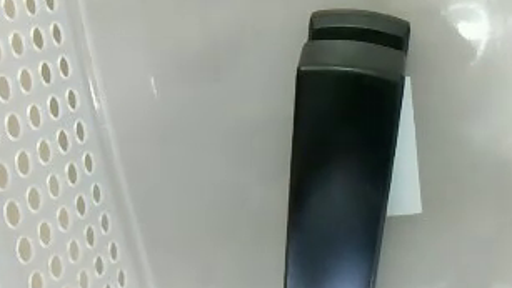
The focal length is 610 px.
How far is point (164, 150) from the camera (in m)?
0.221
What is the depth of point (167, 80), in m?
0.212
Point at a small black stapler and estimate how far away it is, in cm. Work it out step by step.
Pixel: (342, 192)
Opposite edges: (289, 188), (389, 193)
Span in pixels = sqrt((389 - 289)^2 + (193 - 188)^2) = 100 px
Physical span ≈ 2.8 cm
Distance from the camera = focal length * physical span / span in pixels = 610 * 2.8 / 100 = 17.1 cm
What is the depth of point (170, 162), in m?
0.222
